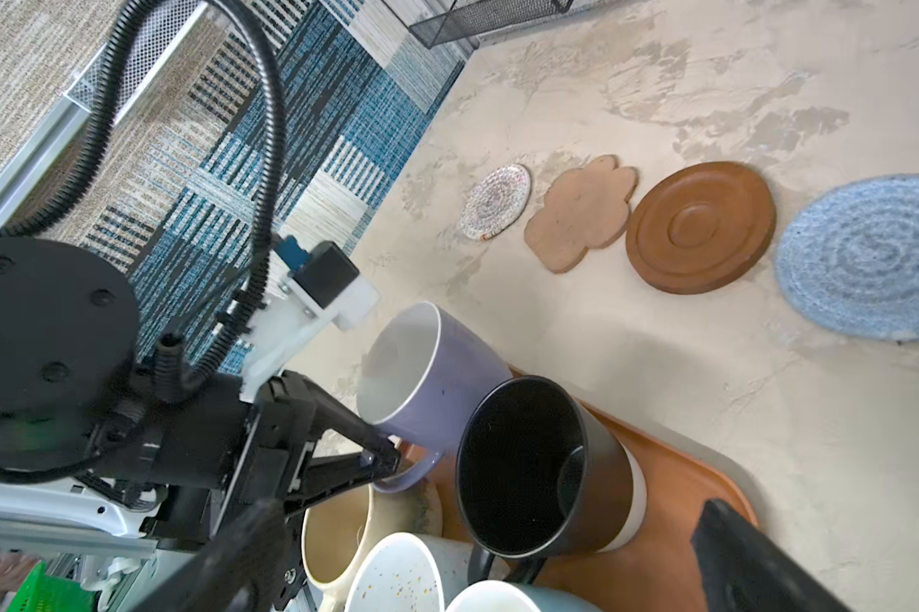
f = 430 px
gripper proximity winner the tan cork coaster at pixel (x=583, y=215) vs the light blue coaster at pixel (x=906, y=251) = light blue coaster
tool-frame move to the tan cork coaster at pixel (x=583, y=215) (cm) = right: 9.7, down: 4.4 and forward: 34.4
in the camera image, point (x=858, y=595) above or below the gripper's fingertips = below
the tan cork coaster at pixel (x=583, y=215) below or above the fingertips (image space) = above
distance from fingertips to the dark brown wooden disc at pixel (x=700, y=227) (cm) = 30.9
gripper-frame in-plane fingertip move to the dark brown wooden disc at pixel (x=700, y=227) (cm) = right: 17.0 and down: 2.5
